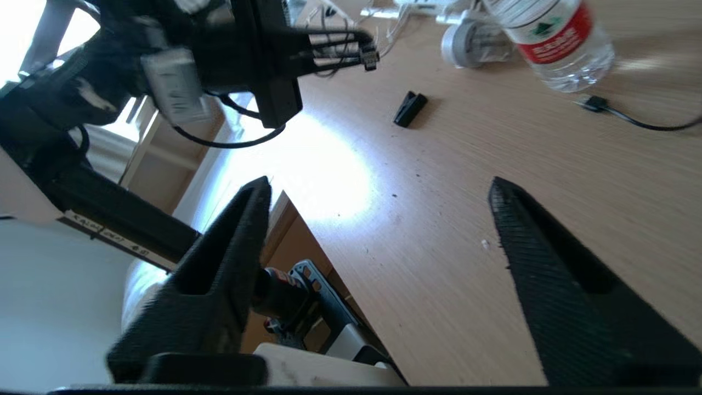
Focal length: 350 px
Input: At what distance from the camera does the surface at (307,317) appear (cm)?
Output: 65.9
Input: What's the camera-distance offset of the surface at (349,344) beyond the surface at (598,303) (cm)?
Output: 48.2
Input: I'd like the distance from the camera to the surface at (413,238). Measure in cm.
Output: 46.0
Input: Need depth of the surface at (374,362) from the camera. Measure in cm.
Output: 50.8
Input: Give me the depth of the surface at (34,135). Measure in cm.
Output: 34.7
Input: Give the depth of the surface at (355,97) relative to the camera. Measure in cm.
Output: 69.3
